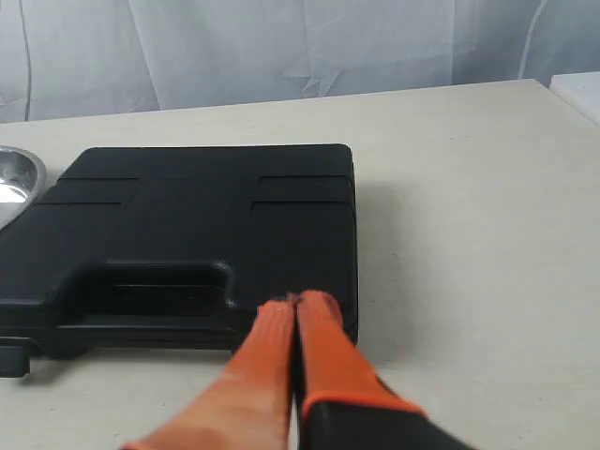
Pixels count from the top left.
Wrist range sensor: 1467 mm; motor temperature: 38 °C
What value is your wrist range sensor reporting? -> 1467 mm
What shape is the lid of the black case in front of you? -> Roughly rectangular
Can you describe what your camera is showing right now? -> A closed black plastic case lies on a pale tabletop, with orange and black gripper fingers in front of it, part of a shiny metal bowl at the left edge and a light grey sheet behind.
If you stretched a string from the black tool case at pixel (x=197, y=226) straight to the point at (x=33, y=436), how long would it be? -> 6.4 inches
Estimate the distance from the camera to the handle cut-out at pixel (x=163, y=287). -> 13.0 inches
